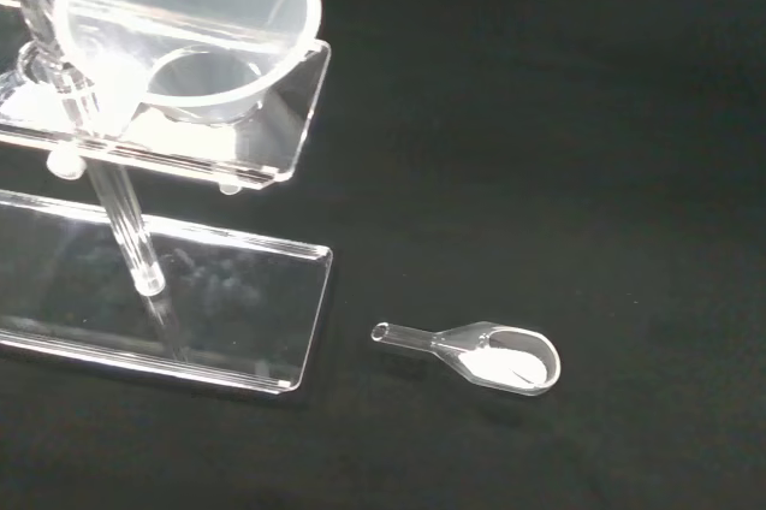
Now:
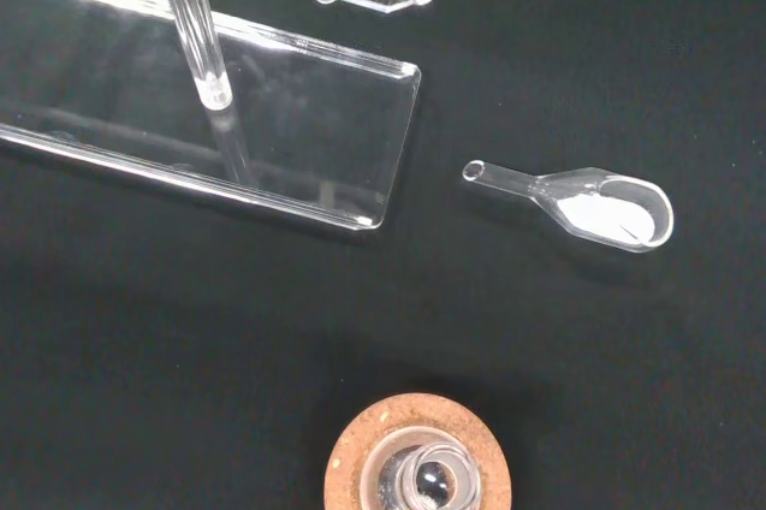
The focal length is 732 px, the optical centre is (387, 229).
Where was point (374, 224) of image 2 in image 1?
[292, 386]
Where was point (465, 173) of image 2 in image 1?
[373, 335]
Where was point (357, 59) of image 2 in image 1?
[276, 245]
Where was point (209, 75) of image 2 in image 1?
[142, 265]
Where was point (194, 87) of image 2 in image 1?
[130, 277]
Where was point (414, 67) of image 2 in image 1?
[326, 249]
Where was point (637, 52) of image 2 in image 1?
[518, 225]
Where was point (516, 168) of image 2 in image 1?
[418, 327]
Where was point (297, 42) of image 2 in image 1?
[223, 235]
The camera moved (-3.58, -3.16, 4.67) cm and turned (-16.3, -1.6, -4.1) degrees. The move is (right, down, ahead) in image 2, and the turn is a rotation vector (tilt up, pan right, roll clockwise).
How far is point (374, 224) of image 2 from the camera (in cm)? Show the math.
Same point in image 1: (292, 386)
Lens distortion: small
Without the rotation = (292, 386) rotated by (16.3, 1.6, 4.1) degrees = (311, 169)
Shift in x = 311 - 374 = -63 px
Pixels from centre = 311 - 387 = -76 px
Depth = (focal length * move right - pixels from centre * move ahead) / shift = (732 * (-3.58) - (-76) * 4.67) / (-63) = (-2620.56 - (-354.92)) / (-63) = -2265.64 / (-63) = 36.0 cm
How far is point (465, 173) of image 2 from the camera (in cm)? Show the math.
Same point in image 1: (373, 335)
Lens distortion: small
Without the rotation = (373, 335) rotated by (16.3, 1.6, 4.1) degrees = (394, 125)
Shift in x = 394 - 465 = -71 px
Pixels from centre = 394 - 387 = 7 px
Depth = (focal length * move right - pixels from centre * move ahead) / shift = (732 * (-3.58) - 7 * 4.67) / (-71) = (-2620.56 - 32.69) / (-71) = -2653.25 / (-71) = 37.4 cm
